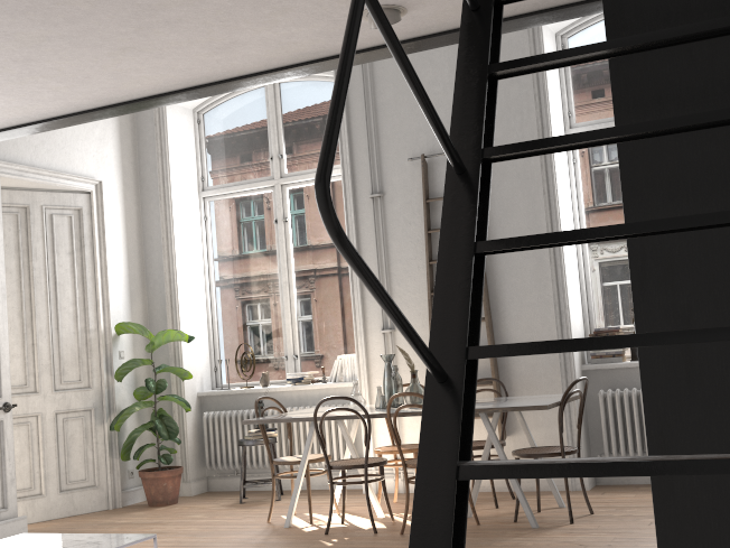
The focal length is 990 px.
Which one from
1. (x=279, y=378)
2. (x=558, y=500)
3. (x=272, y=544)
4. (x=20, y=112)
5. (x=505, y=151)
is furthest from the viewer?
(x=279, y=378)

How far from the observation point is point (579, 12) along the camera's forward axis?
391 cm

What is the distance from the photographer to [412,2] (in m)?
3.68

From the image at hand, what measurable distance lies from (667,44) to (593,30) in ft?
21.1

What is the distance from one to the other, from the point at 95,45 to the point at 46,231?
16.6 feet

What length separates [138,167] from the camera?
31.3 ft

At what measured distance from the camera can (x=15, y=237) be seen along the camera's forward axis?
8382 mm

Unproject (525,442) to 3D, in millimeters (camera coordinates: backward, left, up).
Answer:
(-7897, -1274, -1333)

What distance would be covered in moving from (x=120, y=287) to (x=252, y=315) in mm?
1281

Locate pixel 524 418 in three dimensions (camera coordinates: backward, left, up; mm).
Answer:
(-7903, -1266, -1147)

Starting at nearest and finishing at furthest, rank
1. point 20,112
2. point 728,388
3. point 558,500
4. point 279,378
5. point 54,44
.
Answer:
point 728,388
point 54,44
point 20,112
point 558,500
point 279,378

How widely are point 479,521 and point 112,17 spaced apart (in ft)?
14.4

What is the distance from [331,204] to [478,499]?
6.46 metres

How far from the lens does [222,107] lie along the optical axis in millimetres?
9786

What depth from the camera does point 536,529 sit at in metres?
6.25

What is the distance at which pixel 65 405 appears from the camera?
849 cm

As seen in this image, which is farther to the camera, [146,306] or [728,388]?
[146,306]

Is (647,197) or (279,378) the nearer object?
(647,197)

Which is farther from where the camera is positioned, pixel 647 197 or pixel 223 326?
pixel 223 326

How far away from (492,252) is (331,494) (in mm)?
4838

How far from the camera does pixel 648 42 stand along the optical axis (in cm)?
215

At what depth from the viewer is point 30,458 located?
8.25 meters

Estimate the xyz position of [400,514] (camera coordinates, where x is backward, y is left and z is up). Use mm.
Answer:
(-7205, -255, -1746)
